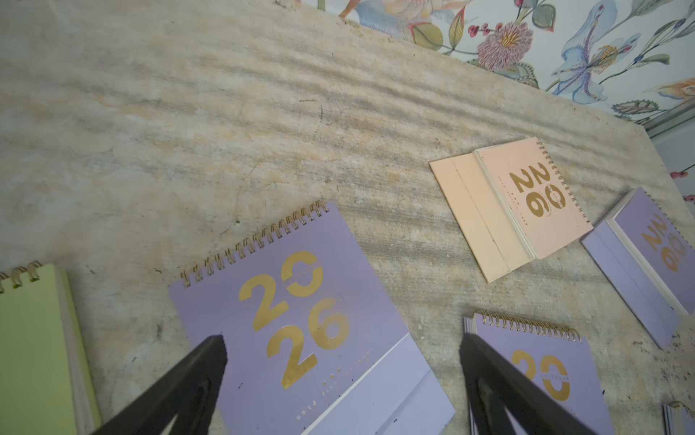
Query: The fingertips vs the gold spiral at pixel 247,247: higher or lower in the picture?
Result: The fingertips are lower in the picture.
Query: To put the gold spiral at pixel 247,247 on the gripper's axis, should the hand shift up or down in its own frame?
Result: To aim directly at the gold spiral at pixel 247,247, the end effector must shift, in its own frame, down.
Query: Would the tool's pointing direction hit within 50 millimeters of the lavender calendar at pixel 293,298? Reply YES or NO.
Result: NO
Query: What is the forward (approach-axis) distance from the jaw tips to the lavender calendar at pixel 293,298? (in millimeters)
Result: Approx. 89 millimeters.
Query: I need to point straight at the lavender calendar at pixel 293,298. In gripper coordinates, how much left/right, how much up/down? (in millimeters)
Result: It's 43 millimeters left and 64 millimeters down in the gripper's frame.
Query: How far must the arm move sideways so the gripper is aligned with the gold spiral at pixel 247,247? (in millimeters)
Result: Estimate: 82 millimeters left.
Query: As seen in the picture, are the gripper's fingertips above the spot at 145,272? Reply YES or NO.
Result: NO.
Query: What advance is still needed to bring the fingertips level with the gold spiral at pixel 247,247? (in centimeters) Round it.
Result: The gold spiral at pixel 247,247 is 11 centimeters ahead.
